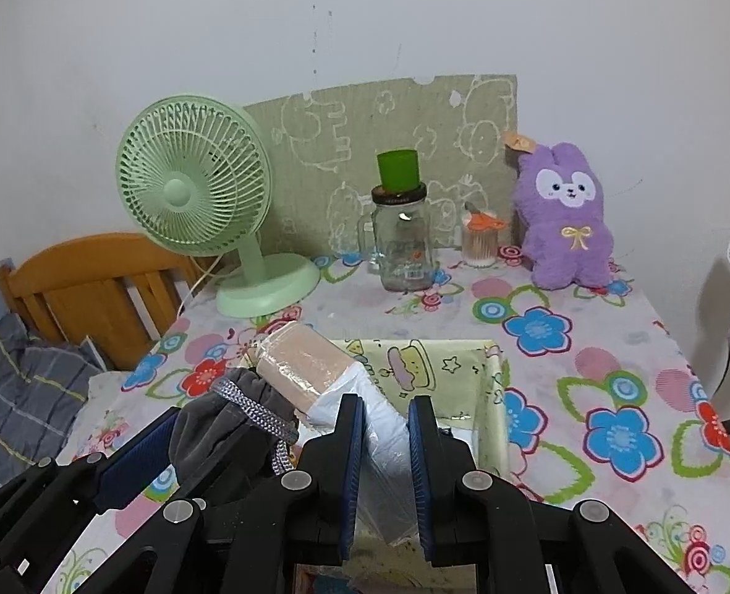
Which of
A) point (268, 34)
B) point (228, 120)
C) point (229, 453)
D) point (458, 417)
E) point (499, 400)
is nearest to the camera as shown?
point (229, 453)

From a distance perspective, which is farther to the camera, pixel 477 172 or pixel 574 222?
pixel 477 172

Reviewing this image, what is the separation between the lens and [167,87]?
0.541m

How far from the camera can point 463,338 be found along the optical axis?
0.424 metres

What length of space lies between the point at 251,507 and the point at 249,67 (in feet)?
2.078

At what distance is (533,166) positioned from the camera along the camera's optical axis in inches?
19.14

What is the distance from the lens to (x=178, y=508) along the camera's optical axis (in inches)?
2.56

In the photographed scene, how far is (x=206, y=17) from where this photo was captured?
1.537 ft

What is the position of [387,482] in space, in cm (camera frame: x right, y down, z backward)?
(0.7, 6.2, -11.6)

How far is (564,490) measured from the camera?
240mm

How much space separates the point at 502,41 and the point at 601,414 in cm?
51.1

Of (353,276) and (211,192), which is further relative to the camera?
(353,276)

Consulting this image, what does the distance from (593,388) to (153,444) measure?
0.366 m

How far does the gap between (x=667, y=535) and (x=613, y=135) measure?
56.4cm

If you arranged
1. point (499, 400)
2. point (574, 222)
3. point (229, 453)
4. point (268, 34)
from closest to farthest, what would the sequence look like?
point (229, 453) → point (499, 400) → point (574, 222) → point (268, 34)

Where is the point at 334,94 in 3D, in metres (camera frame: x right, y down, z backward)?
(-0.051, -0.313, -0.530)

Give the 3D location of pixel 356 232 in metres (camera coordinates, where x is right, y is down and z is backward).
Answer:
(-0.015, -0.110, -0.651)

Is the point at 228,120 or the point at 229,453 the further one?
the point at 228,120

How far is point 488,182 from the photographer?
1.855 feet

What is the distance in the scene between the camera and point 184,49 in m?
0.502

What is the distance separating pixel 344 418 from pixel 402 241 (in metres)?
0.398

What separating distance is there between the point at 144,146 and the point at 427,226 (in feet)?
1.224

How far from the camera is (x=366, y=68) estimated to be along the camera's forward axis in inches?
19.75
